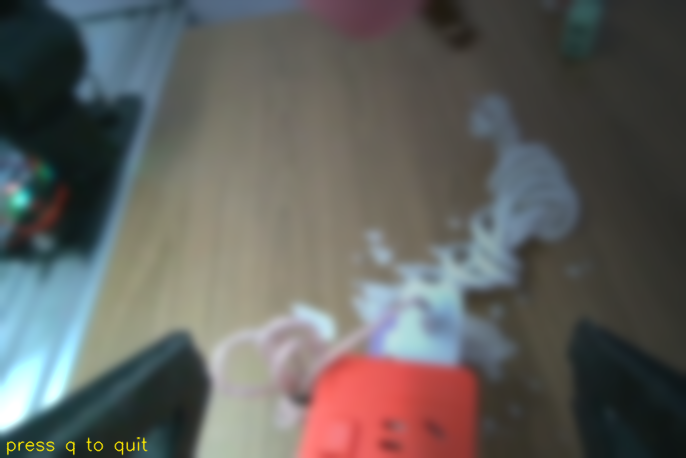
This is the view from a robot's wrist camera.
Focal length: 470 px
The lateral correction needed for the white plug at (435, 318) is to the right.
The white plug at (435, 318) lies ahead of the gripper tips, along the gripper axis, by 3.6in.
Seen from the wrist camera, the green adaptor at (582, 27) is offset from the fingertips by 7.1in to the right.
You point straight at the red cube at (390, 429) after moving 0.0in to the right and 2.9in down.
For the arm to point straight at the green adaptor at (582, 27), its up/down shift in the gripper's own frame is 0.8in up.
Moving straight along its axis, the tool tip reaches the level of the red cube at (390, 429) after 1.5in.
